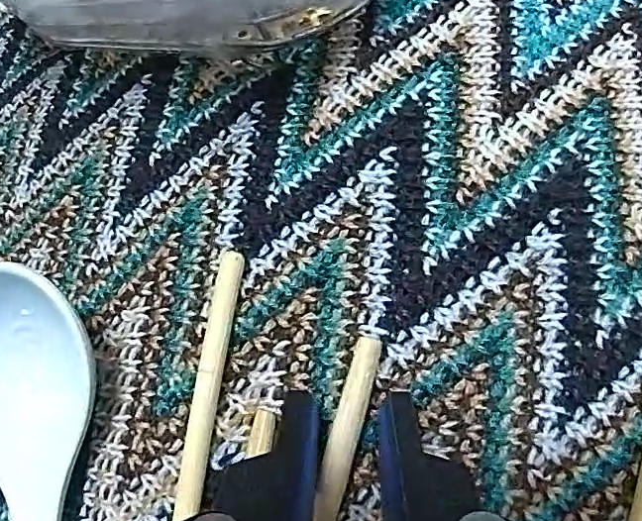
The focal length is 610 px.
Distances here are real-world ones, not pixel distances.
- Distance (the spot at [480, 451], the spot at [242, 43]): 11.6 cm
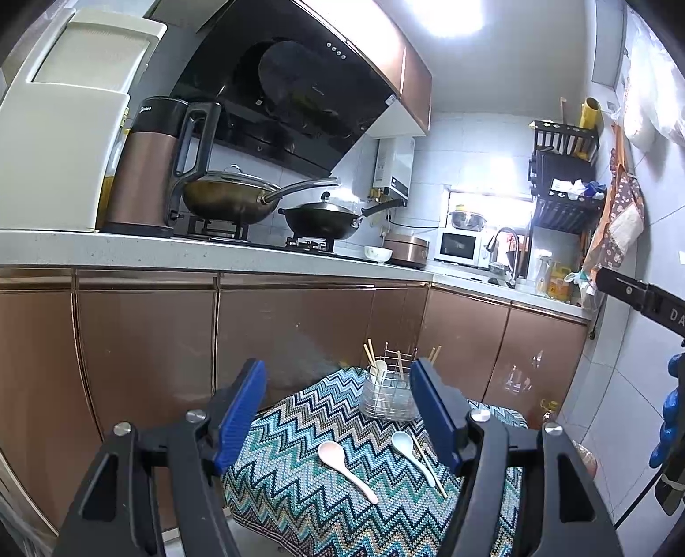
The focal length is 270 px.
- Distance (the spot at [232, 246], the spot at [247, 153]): 76.3 cm
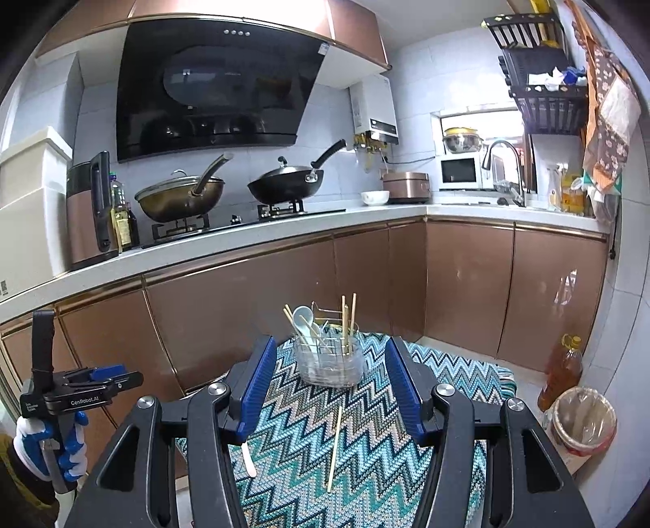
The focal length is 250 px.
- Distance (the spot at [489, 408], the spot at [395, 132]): 188.9 cm
